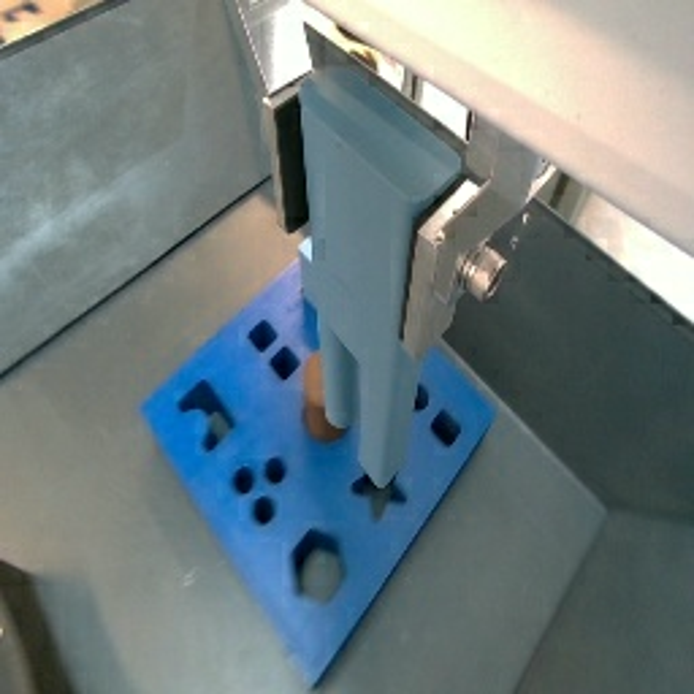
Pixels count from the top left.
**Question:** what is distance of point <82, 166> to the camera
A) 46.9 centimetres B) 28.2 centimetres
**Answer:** A) 46.9 centimetres

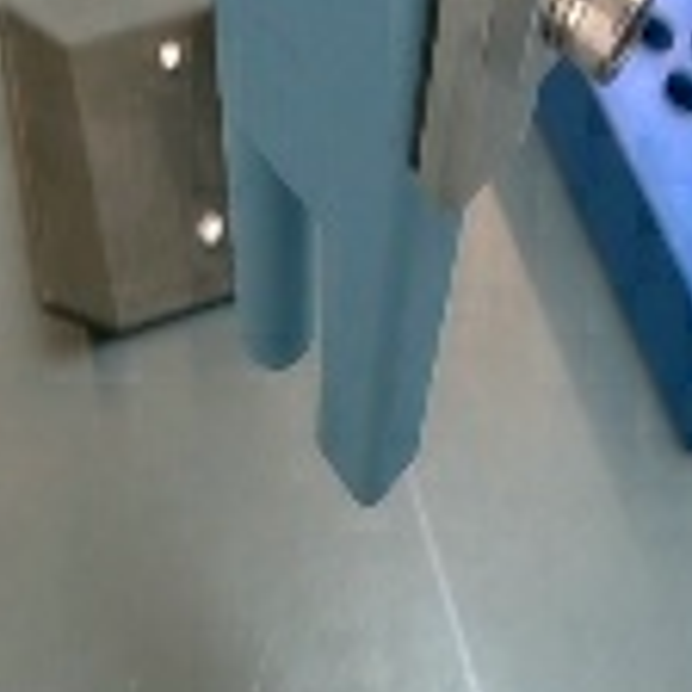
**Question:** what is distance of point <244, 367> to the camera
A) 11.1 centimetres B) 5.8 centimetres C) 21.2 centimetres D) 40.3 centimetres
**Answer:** D) 40.3 centimetres

